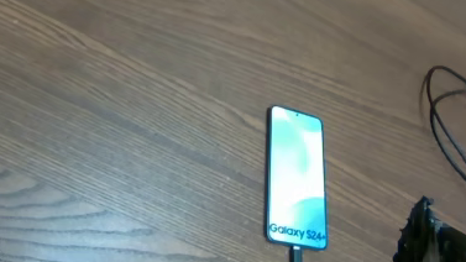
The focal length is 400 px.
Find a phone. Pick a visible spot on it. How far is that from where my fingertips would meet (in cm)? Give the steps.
Where the fingertips would meet: pixel (182, 240), depth ≈ 9.5 cm
Phone: pixel (297, 226), depth ≈ 42.9 cm
Ahead = object depth − fingertip depth = 42.9 − 9.5 = 33.4 cm
Right of the fingertips ≈ 12.0 cm
Down from the fingertips ≈ 10.4 cm
Distance = √(ahead² + right² + down²) = √(33.4² + 12.0² + 10.4²) = 37.0 cm
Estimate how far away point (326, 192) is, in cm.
47.4
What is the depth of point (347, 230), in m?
0.46
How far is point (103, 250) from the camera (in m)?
0.35
